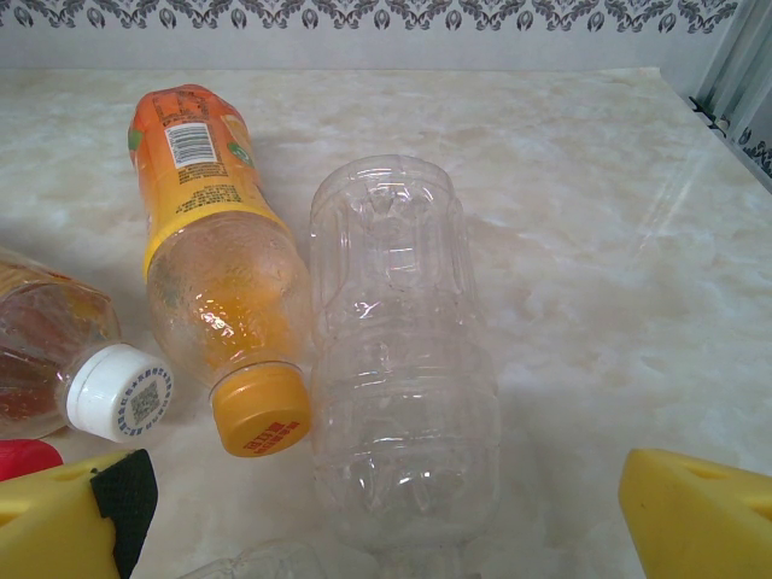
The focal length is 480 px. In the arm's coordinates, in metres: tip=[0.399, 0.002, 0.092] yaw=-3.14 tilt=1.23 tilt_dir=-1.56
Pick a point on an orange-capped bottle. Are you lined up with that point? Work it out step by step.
Orange-capped bottle: pixel (211, 265)
Where the gripper would land if lowered straight down: (390, 575)
Gap right in the image: about -0.064 m
Gap up in the image: about 0.088 m
Image right, in the arm's axes = (cos(yaw), sin(yaw)) = (cos(-3.14), sin(-3.14)) = (-1.000, -0.002)
Image up, in the arm's axes = (-sin(yaw), cos(yaw)) = (0.002, -1.000)
Move = gap right * image right + gap up * image up = -0.064 * (-1.000, -0.002) + 0.088 * (0.002, -1.000) = (0.064, -0.088) m
Target = tip + move = (0.399, 0.002) + (0.064, -0.088) = (0.463, -0.086) m
Length of the move = sqrt(0.064^2 + (-0.088)^2) = 0.109 m
Lined up (within 0.02 m)? 0.109 >= 0.02, so no
